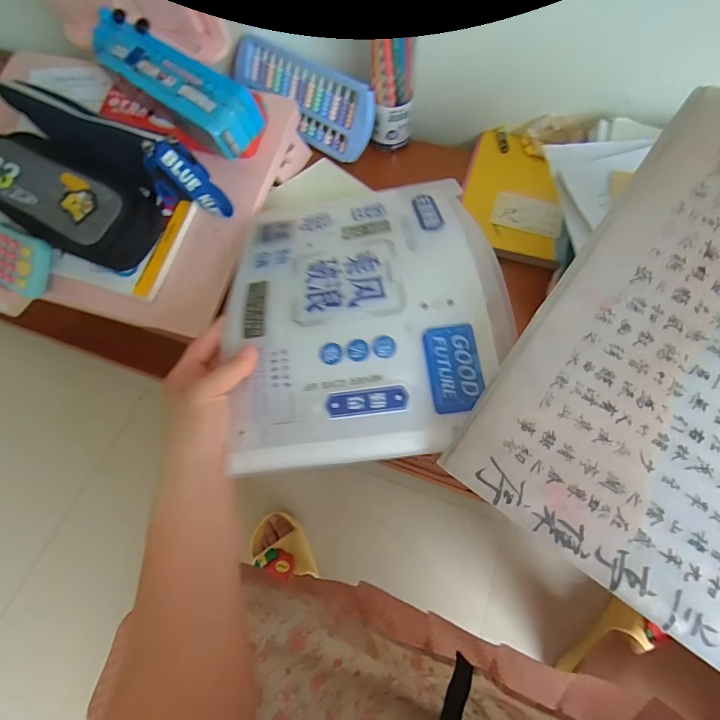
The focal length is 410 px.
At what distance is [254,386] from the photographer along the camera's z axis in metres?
0.330

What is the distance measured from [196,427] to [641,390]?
0.310 m

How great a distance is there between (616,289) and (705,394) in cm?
8.8

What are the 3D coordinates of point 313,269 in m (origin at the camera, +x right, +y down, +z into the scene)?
(-0.044, -0.085, 0.389)

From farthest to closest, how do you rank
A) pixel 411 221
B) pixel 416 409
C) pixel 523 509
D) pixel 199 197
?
pixel 199 197 > pixel 411 221 > pixel 416 409 > pixel 523 509

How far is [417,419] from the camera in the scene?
32.4cm

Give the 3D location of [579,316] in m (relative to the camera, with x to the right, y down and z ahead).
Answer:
(0.156, -0.031, 0.293)

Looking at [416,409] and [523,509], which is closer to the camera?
[523,509]

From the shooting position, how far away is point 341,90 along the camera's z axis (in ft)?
1.798

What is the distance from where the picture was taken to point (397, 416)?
0.325 m

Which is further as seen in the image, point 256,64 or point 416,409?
point 256,64

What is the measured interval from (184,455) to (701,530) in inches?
13.47

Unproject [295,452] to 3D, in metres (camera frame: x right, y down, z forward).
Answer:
(-0.048, 0.069, 0.309)

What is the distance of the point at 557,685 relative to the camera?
0.498 metres

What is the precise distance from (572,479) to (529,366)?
81mm

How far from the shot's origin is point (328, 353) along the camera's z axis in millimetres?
340

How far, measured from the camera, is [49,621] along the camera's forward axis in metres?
0.803

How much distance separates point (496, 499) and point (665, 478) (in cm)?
10.8

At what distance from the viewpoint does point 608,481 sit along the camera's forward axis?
0.274 metres

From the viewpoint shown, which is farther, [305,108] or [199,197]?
[305,108]

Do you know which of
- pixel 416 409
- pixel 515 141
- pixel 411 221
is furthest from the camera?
pixel 515 141

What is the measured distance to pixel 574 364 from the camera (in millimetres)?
290

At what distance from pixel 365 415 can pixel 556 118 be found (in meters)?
0.501
